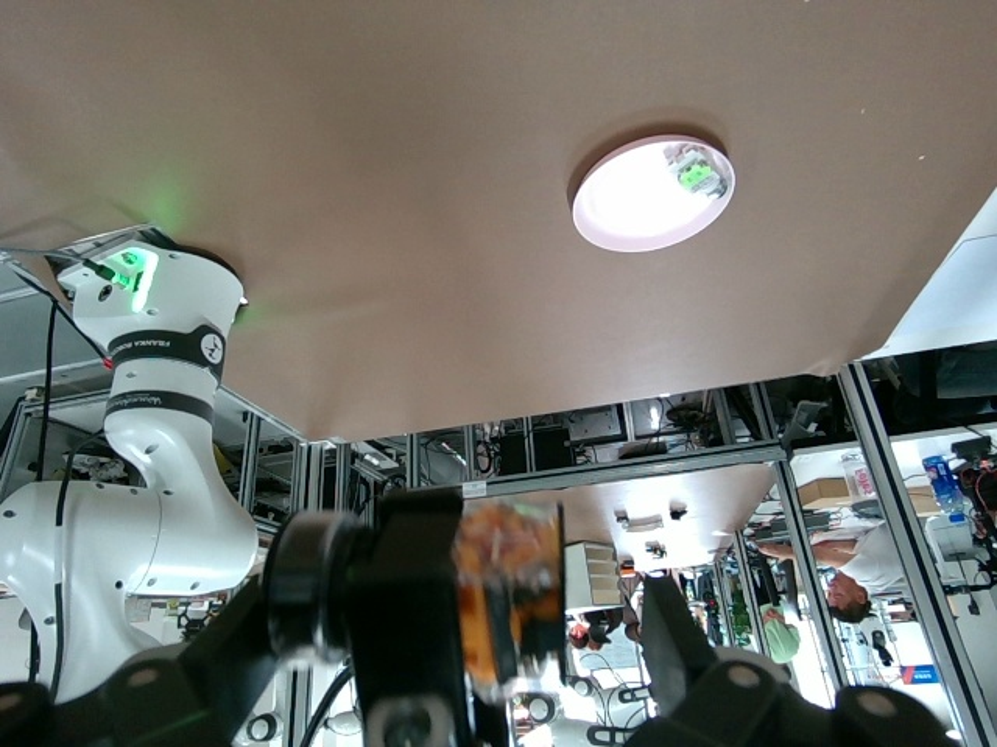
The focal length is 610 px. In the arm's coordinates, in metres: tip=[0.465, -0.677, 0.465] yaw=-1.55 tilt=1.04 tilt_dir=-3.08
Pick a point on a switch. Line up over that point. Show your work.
Switch: at (505, 599)
Spot straight below the gripper: (465, 608)
Offset right in the image ≈ 0.010 m
Offset up in the image ≈ 0.024 m
Image right, in the arm's axes = (cos(yaw), sin(yaw)) = (cos(-1.55), sin(-1.55)) = (0.021, -1.000)
Image up, in the arm's axes = (-sin(yaw), cos(yaw)) = (1.000, 0.021)
Move = offset right * image right + offset up * image up = 0.010 * (0.021, -1.000) + 0.024 * (1.000, 0.021) = (0.024, -0.009) m
New position = tip + move = (0.465, -0.677) + (0.024, -0.009) = (0.489, -0.686) m
Distance to move = sqrt(0.024^2 + (-0.009)^2) = 0.026 m
Already lined up (within 0.02 m)? 0.026 >= 0.02, so no
